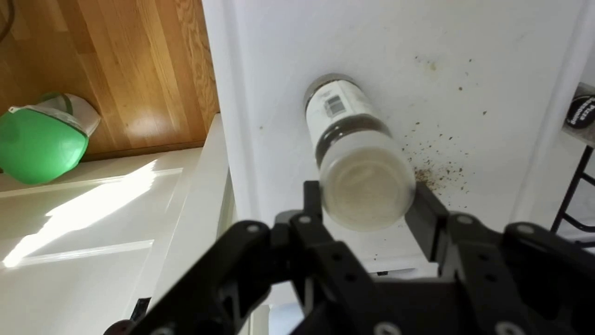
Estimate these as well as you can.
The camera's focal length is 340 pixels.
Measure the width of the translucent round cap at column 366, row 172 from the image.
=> 4.3 centimetres
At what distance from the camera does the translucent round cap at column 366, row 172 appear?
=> 15.8 centimetres
